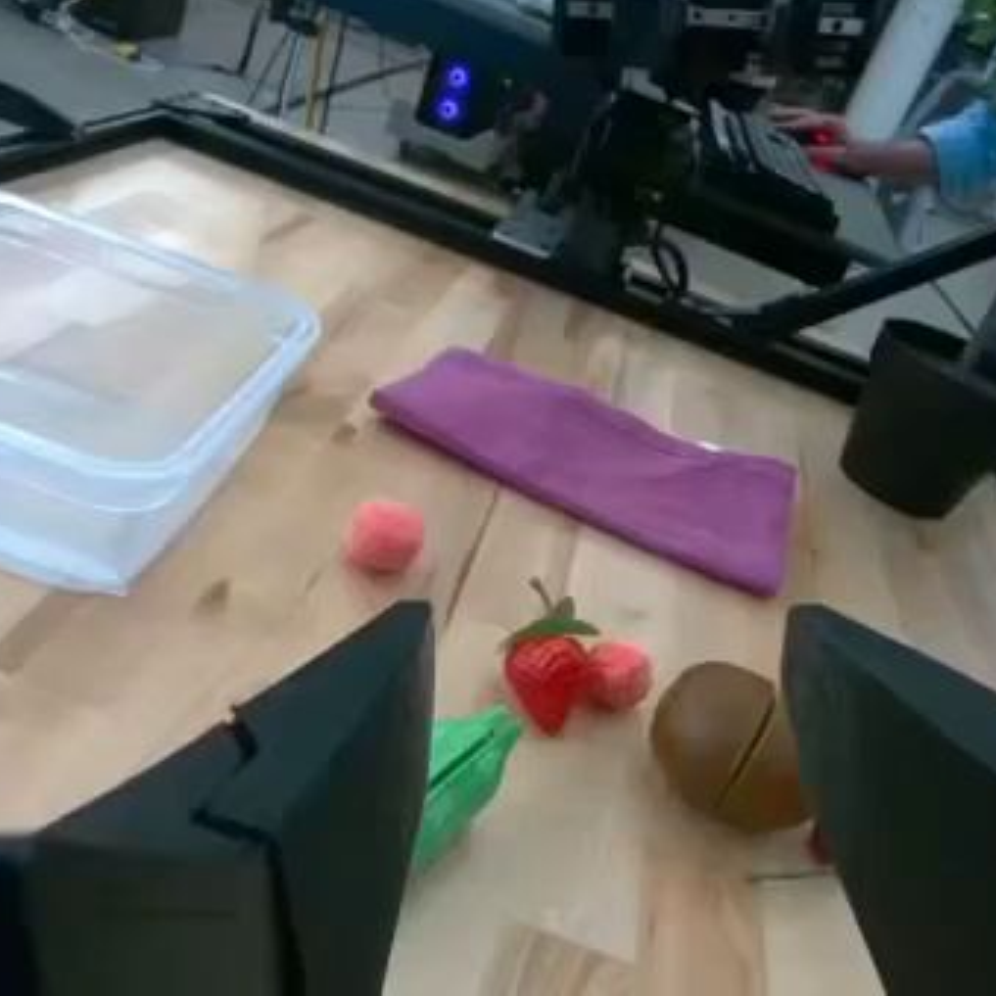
The sideways and vertical offset from the gripper's axis to the red toy strawberry at pixel (547,659) is 0.002 m to the left and 0.131 m down.
The approach depth from the fingertips to the red toy strawberry at pixel (547,659) is about 0.216 m.
